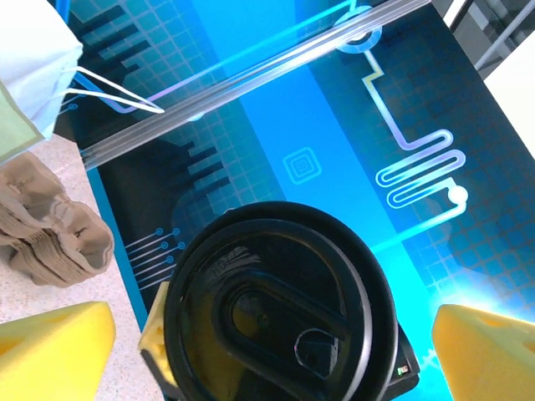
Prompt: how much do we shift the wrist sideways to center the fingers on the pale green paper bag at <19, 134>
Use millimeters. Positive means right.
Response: -171

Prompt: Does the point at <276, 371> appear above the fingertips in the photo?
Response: no

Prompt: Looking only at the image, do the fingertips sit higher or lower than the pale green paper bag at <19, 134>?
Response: lower

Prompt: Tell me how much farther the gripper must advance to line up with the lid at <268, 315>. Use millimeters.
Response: 15

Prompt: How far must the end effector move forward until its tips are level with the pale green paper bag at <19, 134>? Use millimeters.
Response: 143

